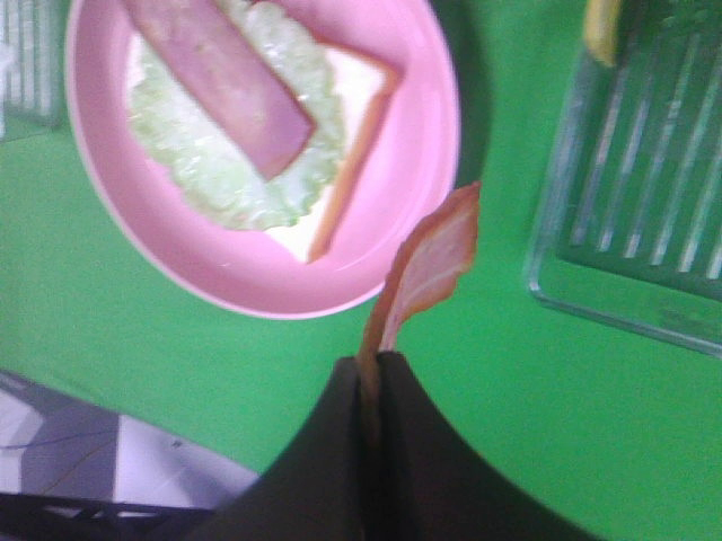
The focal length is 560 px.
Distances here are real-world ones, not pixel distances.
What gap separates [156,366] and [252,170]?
178 millimetres

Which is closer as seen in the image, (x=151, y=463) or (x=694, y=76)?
(x=694, y=76)

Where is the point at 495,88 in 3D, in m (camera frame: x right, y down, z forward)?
(0.060, -0.073, 0.253)

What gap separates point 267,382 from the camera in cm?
34.8

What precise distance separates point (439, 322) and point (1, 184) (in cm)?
30.8

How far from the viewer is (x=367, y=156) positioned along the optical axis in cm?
28.0

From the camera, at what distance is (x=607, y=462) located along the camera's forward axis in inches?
11.09

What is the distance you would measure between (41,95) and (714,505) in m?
0.43

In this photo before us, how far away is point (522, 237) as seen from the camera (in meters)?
0.27

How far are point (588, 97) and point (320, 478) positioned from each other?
0.22 meters

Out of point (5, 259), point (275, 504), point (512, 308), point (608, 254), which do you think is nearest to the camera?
point (275, 504)

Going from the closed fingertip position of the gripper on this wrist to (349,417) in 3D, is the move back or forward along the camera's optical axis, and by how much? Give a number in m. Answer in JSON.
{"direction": "back", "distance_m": 0.030}

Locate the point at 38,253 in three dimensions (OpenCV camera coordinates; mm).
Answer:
(-221, 2, 391)

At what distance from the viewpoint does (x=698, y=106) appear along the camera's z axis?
229mm

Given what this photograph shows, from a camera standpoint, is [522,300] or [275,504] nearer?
[275,504]

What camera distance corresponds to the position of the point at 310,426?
89 mm

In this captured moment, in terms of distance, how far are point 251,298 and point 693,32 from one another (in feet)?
0.77

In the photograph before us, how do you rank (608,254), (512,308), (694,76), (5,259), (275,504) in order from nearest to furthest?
1. (275,504)
2. (694,76)
3. (608,254)
4. (512,308)
5. (5,259)

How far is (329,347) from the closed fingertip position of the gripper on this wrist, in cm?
20.5

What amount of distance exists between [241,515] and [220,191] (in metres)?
0.24

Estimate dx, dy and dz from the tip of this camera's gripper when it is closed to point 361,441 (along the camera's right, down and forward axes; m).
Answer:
(0.000, 0.000, -0.027)

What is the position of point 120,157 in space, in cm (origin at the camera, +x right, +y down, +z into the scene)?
(-13.4, -5.2, 31.7)

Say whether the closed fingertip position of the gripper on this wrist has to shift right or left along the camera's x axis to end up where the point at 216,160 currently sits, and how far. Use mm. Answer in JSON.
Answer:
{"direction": "left", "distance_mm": 73}

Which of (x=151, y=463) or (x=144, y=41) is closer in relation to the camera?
(x=144, y=41)

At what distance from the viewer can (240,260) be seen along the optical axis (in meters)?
0.32

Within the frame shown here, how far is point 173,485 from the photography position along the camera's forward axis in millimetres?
411

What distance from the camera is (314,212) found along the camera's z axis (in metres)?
0.28
